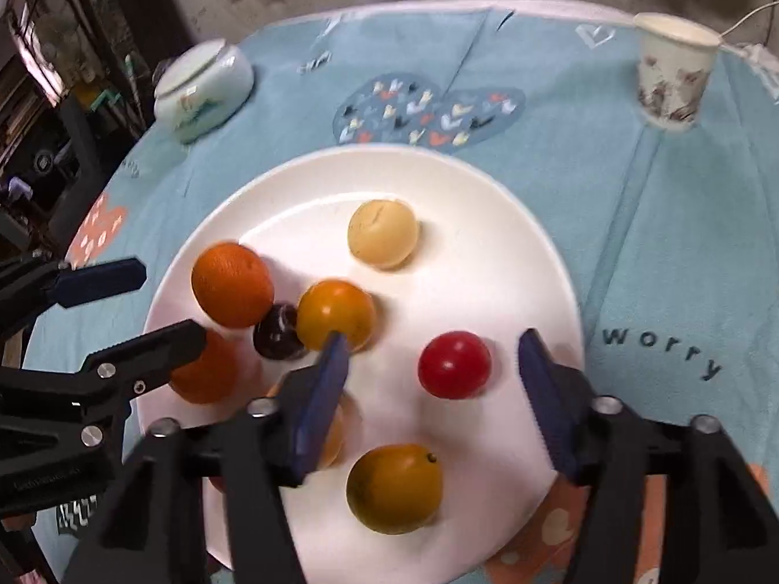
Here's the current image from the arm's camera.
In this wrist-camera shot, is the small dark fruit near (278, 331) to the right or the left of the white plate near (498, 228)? left
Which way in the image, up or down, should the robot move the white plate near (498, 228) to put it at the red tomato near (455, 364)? down
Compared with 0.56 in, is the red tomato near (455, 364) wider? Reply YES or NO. YES
